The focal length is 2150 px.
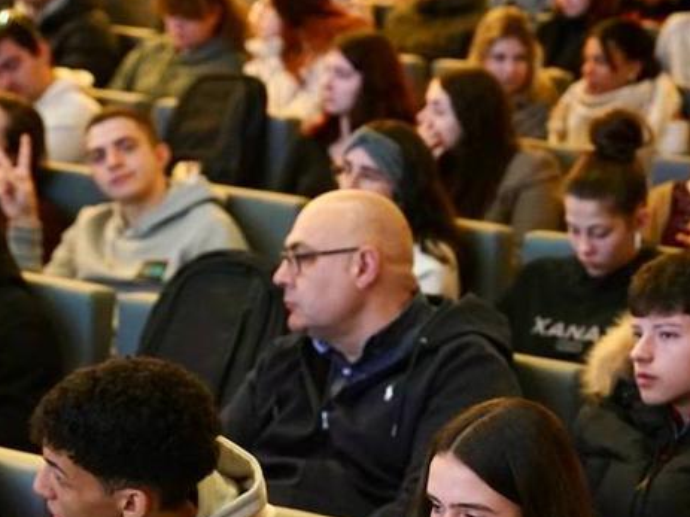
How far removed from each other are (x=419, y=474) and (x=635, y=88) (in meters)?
3.04

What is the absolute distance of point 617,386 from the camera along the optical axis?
326 centimetres

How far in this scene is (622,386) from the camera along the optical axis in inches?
128

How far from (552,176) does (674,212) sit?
0.37 m

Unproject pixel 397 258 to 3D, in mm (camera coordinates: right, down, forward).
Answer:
(86, 0, 3523)

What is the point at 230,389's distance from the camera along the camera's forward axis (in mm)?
4029

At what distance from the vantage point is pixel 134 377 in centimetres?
269

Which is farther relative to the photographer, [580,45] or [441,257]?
[580,45]

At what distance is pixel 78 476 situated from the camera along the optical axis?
8.67 feet

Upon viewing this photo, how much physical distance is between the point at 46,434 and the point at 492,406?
1.84 ft

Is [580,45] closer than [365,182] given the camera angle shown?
No

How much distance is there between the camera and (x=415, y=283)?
141 inches

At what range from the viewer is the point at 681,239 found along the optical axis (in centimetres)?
467

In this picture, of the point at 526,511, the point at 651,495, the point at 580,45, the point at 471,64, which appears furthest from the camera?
the point at 580,45

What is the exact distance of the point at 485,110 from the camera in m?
5.07

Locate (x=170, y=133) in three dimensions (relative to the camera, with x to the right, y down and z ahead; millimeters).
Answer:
(-463, -334, 5798)

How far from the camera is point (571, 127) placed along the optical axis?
588 centimetres

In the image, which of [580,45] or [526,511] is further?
[580,45]

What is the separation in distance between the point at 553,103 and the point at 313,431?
272cm

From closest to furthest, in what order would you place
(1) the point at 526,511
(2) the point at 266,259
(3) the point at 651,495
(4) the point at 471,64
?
(1) the point at 526,511, (3) the point at 651,495, (2) the point at 266,259, (4) the point at 471,64

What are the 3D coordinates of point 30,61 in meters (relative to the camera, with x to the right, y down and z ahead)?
(-0.84, -0.53, 5.86)

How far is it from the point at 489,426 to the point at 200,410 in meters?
0.40

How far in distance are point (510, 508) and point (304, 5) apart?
157 inches
